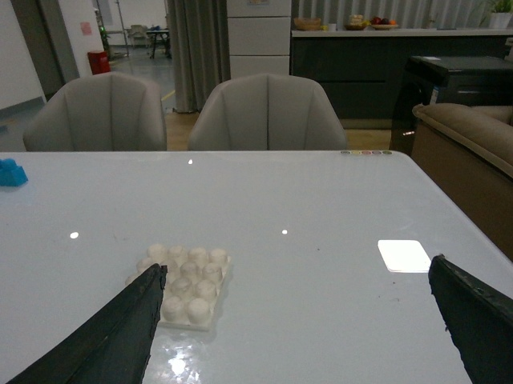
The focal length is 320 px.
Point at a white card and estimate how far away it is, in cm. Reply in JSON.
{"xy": [404, 255], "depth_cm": 51.0}
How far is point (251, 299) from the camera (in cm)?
43.2
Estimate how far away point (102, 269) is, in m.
0.476
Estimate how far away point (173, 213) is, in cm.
62.7
